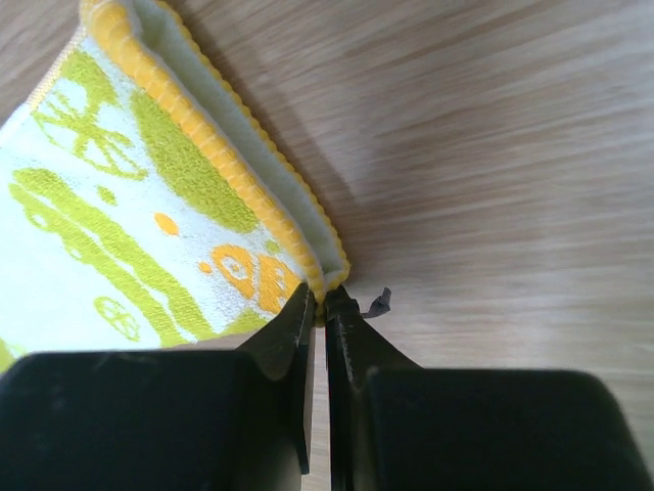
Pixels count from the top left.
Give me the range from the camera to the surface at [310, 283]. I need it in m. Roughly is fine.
About 0.14 m.
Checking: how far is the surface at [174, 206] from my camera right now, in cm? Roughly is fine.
15 cm, roughly.
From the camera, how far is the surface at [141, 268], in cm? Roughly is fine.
It's about 18 cm away.
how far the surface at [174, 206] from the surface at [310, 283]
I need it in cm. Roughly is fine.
About 6 cm.
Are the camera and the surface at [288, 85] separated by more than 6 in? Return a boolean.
False
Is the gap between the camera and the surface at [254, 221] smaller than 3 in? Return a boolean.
False
